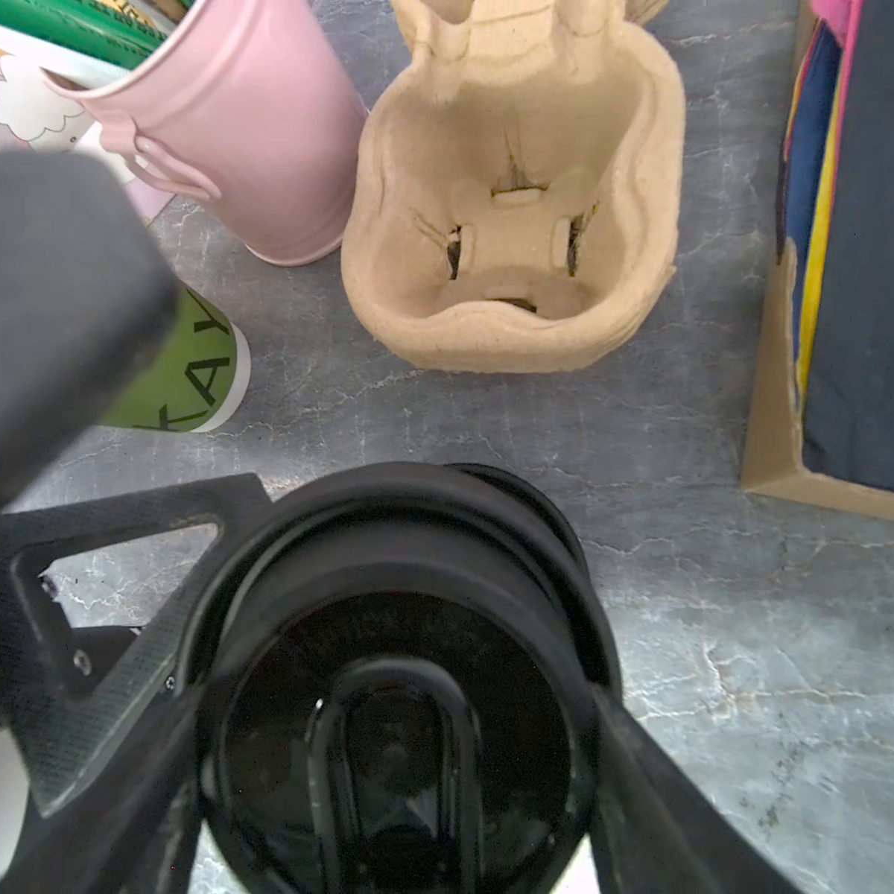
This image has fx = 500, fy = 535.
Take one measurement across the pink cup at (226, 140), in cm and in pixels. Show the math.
Real size ≈ 9.2 cm
Edge pixels: (150, 184), (346, 74)
Apparent size = √((346 - 150)² + (184 - 74)²) = 225 px
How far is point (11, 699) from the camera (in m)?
0.110
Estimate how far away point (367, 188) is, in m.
0.179
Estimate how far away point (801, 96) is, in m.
0.154
